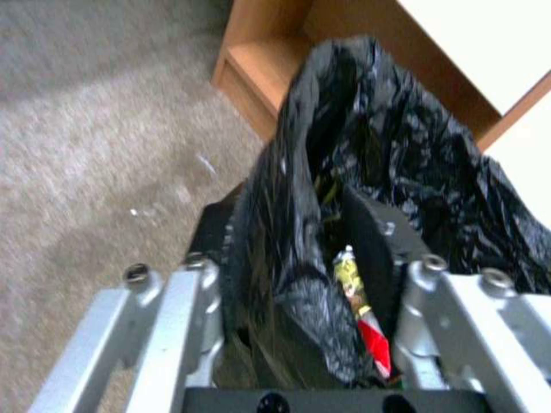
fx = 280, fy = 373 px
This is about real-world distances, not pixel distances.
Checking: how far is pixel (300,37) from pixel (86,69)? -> 45.3 centimetres
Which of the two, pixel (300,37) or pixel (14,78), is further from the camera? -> pixel (300,37)
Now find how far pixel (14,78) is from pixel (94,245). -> 21.3 centimetres
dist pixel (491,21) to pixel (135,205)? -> 43.7 centimetres
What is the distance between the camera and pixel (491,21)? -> 29.7 centimetres
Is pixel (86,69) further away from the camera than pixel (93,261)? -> yes
